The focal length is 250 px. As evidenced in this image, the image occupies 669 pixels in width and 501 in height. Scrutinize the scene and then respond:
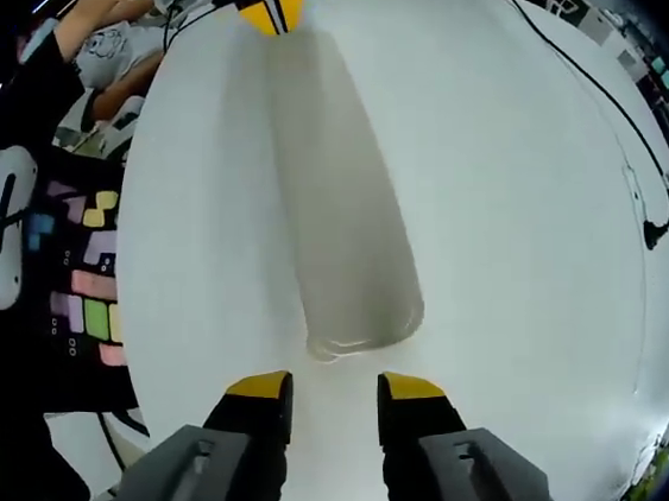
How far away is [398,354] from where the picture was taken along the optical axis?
13.5 cm

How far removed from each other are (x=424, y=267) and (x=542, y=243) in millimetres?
98

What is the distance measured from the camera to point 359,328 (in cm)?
14.0

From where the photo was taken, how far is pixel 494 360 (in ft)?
0.42

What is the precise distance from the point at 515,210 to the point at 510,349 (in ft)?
0.31

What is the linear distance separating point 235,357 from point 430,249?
0.14 metres

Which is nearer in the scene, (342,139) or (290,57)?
(342,139)

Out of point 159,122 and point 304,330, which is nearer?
point 304,330

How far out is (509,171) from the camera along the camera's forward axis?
0.475 feet

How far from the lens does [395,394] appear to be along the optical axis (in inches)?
3.19

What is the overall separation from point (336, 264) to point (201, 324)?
0.10 meters

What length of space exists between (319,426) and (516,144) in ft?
0.83

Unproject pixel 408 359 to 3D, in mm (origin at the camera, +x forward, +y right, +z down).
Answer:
(134, 44, 64)

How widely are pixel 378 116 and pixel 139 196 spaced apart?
214 millimetres

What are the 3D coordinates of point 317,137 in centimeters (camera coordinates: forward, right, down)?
(16.1, -1.2, -7.9)

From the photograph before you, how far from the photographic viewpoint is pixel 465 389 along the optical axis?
0.414ft

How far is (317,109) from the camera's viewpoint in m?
0.17

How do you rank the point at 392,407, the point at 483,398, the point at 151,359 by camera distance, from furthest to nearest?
the point at 151,359
the point at 483,398
the point at 392,407

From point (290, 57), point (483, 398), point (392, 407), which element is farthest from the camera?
point (290, 57)

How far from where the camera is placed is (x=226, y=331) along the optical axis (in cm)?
14.7

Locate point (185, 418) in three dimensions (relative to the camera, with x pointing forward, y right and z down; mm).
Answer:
(140, -119, 132)

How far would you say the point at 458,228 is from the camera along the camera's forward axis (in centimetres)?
14.3
